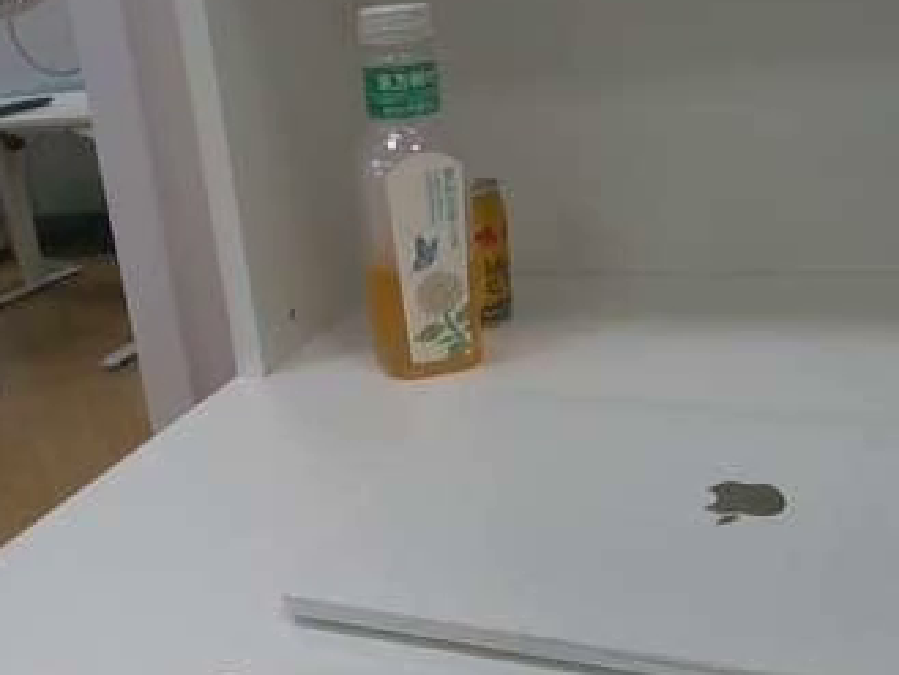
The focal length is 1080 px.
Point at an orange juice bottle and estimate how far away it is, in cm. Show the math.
Location: (411, 192)
Opposite edges: (393, 5), (429, 375)
Span in the image = sqrt((429 - 393)^2 + (375 - 5)^2) = 372 px
Physical span: about 20.1 cm
Distance from the camera = focal length * physical span / span in the image = 1080 * 20.1 / 372 = 58.4 cm
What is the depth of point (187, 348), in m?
0.963
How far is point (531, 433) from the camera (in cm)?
51.4
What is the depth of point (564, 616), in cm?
36.3
